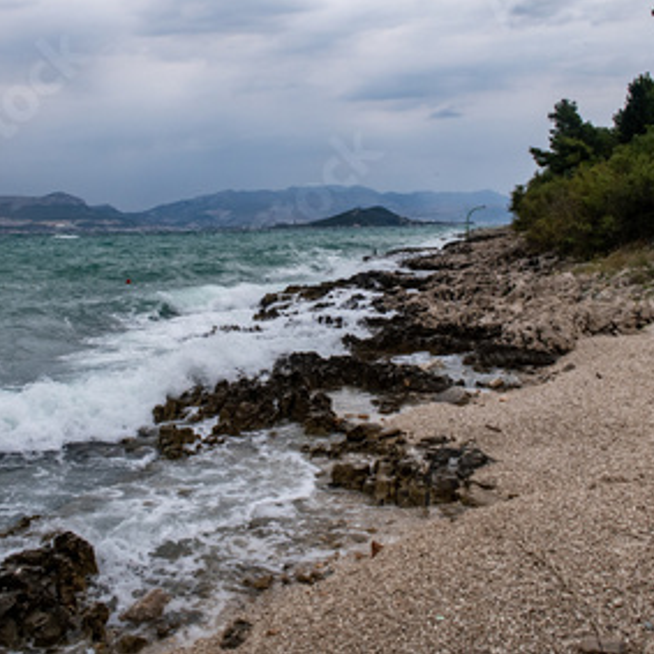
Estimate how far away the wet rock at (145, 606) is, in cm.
513.3
